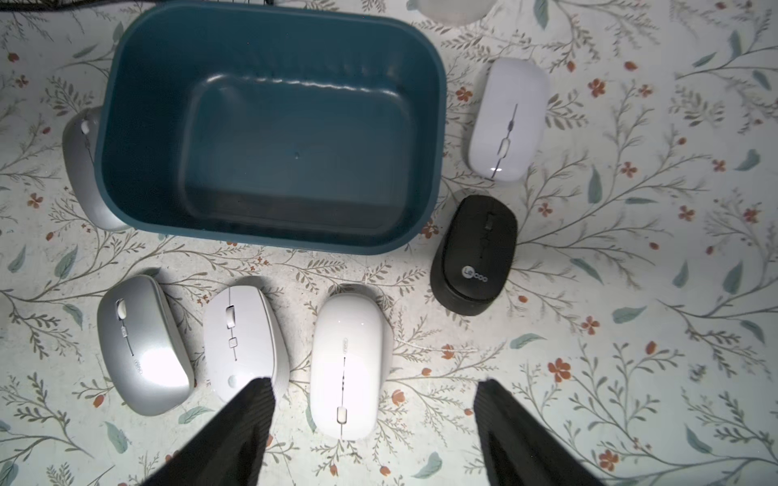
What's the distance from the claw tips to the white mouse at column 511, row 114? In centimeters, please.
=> 23.9 cm
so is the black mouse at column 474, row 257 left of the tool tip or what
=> no
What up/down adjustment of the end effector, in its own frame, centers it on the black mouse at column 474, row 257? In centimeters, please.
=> 2.4 cm down
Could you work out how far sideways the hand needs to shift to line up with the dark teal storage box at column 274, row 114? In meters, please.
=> 0.100 m left
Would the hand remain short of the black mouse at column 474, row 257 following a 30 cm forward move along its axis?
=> no
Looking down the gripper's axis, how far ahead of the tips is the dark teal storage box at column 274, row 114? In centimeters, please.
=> 21.5 cm
